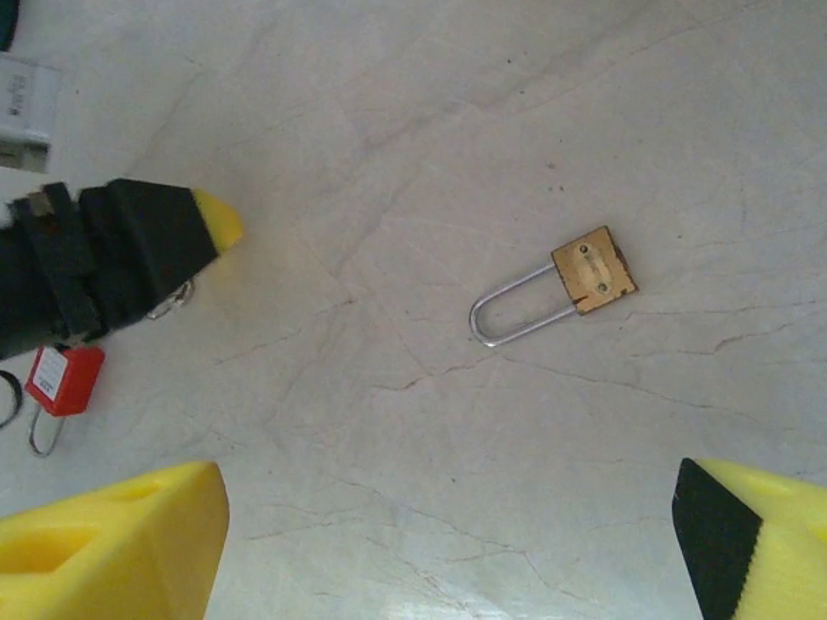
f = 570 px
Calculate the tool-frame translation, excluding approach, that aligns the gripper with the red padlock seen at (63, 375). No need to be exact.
10in left; 6in down
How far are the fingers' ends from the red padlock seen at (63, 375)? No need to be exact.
about 14in
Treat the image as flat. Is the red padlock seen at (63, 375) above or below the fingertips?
above
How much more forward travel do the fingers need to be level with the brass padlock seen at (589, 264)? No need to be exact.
about 6in
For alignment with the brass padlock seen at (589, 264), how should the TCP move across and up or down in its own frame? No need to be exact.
2in right; 1in down
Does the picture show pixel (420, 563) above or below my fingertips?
below
